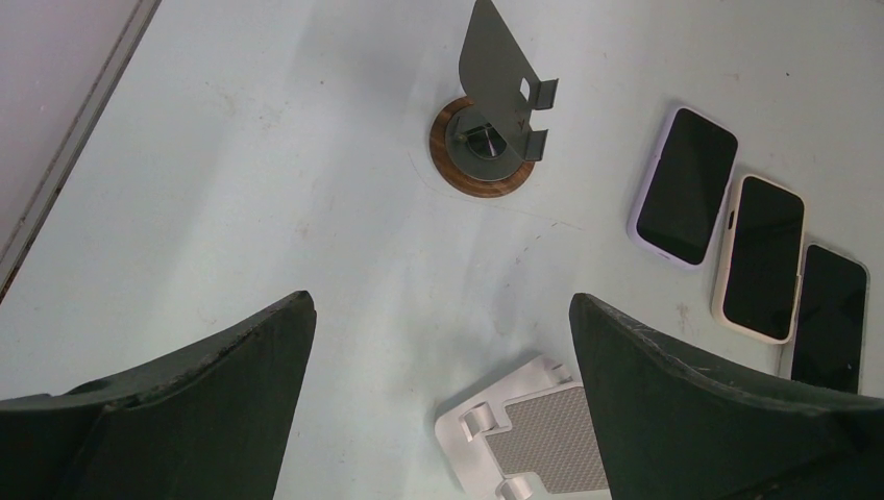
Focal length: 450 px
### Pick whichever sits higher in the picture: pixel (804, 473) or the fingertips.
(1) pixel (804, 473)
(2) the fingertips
(2)

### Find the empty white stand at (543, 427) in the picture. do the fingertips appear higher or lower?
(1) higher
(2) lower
(1)

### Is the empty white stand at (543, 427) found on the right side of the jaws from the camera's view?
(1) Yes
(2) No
(1)

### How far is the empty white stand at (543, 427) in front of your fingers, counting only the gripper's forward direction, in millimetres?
6 millimetres

